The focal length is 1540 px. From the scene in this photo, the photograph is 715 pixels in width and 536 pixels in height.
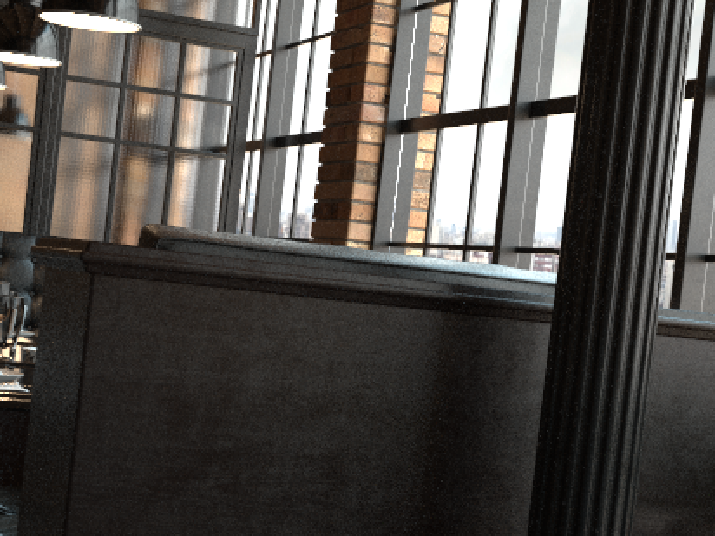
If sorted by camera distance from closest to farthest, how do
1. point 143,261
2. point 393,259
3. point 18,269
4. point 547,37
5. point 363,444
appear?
1. point 143,261
2. point 363,444
3. point 393,259
4. point 547,37
5. point 18,269

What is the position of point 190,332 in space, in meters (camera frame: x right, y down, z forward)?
(-0.31, 0.12, 2.87)

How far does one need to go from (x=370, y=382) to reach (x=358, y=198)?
4011 mm

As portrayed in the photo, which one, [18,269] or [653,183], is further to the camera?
[18,269]

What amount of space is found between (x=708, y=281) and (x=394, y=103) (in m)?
2.58

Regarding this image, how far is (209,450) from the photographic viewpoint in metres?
2.89

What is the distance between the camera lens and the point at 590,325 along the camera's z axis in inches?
113

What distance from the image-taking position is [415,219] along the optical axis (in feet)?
22.3

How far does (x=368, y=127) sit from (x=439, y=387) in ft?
13.2

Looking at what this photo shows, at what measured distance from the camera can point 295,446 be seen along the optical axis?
2.96 m

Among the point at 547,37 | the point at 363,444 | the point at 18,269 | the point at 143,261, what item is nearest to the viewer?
the point at 143,261

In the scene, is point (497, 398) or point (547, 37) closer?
point (497, 398)

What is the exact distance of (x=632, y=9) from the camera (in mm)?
2873

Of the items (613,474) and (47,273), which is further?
(47,273)

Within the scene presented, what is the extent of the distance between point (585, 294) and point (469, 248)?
3.38m

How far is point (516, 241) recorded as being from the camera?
589 cm

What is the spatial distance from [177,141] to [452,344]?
5666 mm

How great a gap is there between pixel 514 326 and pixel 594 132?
464mm

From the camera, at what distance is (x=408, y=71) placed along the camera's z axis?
7034 millimetres

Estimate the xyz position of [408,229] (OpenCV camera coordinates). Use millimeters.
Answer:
(228, -168, 6853)

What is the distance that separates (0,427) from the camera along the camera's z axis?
286 inches

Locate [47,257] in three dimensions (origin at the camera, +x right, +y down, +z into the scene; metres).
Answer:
(-0.62, -0.02, 3.09)

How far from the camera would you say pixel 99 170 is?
839 cm
